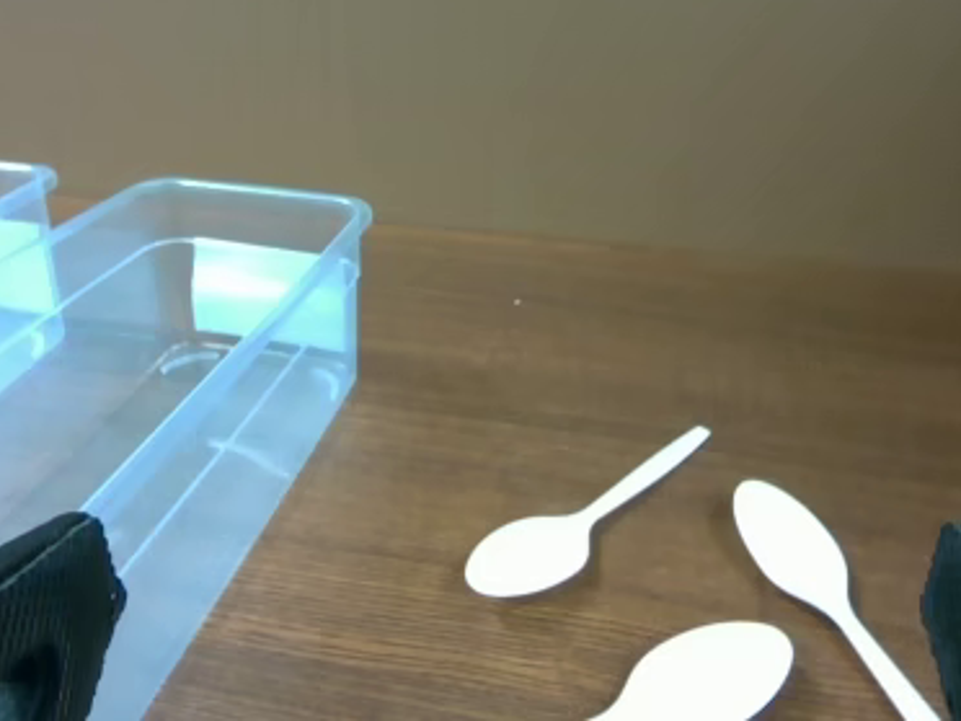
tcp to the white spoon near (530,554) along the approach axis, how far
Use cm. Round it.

About 19 cm, forward only.

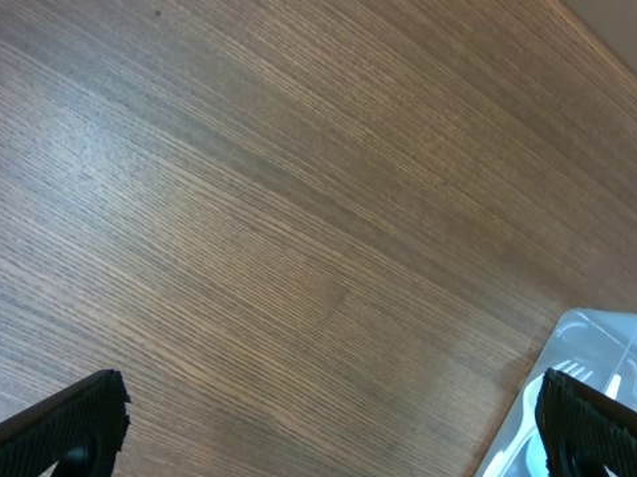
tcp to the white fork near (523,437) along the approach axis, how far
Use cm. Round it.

About 15 cm, forward only.

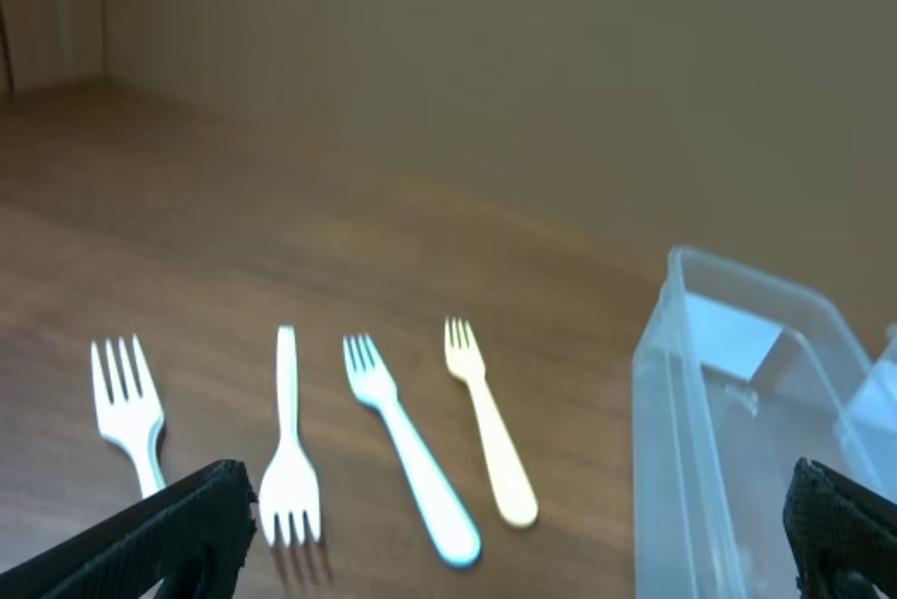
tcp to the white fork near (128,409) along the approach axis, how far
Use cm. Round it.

About 15 cm, forward only.

